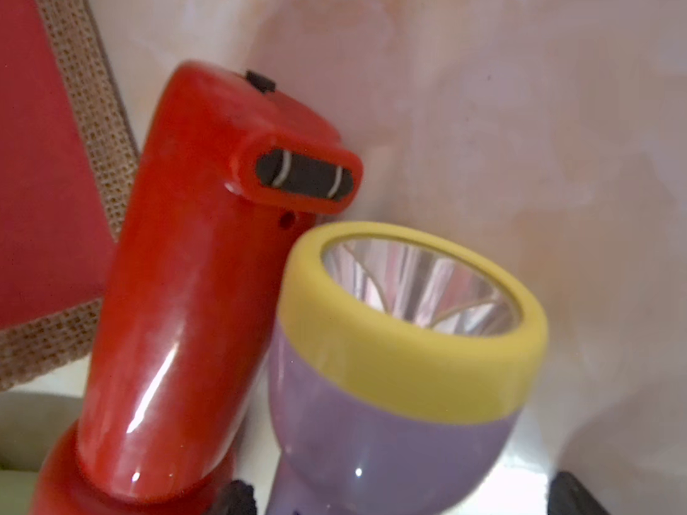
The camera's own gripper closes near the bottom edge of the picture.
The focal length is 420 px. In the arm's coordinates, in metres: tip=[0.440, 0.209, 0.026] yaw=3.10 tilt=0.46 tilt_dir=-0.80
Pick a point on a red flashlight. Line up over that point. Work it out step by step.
Red flashlight: at (178, 290)
Where the gripper would land: (404, 503)
Error right in the image ≈ -0.039 m
Error up in the image ≈ 0.047 m
Image right, in the arm's axes = (cos(yaw), sin(yaw)) = (cos(3.10), sin(3.10)) = (-0.999, 0.042)
Image up, in the arm's axes = (-sin(yaw), cos(yaw)) = (-0.042, -0.999)
Move = error right * image right + error up * image up = -0.039 * (-0.999, 0.042) + 0.047 * (-0.042, -0.999) = (0.037, -0.049) m
Target = tip + move = (0.440, 0.209) + (0.037, -0.049) = (0.477, 0.160) m
Length of the move = sqrt(0.037^2 + (-0.049)^2) = 0.061 m
Already lined up (within 0.02 m)? 0.061 >= 0.02, so no
